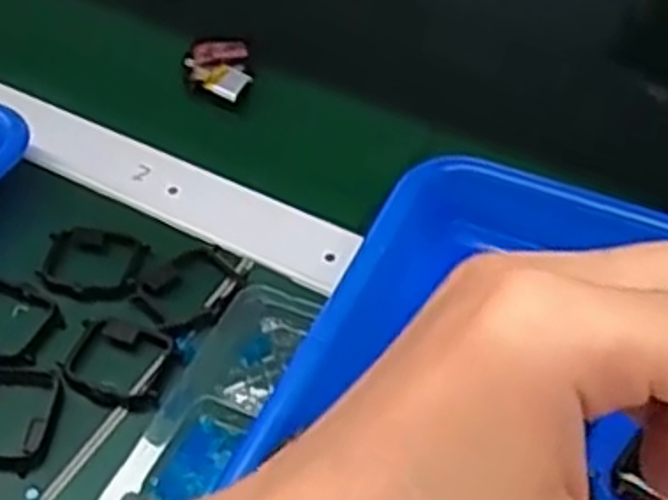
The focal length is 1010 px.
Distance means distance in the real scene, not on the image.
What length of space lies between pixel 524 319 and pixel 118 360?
29.3 cm

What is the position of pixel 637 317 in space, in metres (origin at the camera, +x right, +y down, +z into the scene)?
(0.049, 0.011, 0.166)

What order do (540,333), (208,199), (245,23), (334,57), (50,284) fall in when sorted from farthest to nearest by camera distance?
(245,23) > (334,57) > (208,199) > (50,284) > (540,333)

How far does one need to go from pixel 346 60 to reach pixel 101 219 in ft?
2.278

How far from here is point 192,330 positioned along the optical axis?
0.432m

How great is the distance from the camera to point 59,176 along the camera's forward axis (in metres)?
0.489

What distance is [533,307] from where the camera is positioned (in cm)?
16.7

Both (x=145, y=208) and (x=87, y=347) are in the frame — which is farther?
(x=145, y=208)

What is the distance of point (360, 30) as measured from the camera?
3.731 ft

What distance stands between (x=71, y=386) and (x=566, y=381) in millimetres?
292

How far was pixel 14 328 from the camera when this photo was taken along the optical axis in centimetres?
45.2

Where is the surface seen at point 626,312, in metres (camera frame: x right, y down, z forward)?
(0.047, 0.010, 0.166)

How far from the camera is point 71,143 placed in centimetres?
49.9

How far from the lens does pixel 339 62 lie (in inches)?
45.14

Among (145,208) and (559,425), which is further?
(145,208)

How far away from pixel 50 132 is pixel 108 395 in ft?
0.509

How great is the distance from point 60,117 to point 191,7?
36.29 inches

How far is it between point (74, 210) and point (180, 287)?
0.074 metres

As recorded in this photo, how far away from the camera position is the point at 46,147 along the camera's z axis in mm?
492

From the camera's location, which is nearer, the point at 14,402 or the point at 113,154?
the point at 14,402

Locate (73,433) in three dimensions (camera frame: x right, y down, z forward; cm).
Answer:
(-10.6, 7.5, 40.7)

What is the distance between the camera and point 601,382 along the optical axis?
166 millimetres

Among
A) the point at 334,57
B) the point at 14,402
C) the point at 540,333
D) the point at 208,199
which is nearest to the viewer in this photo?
the point at 540,333
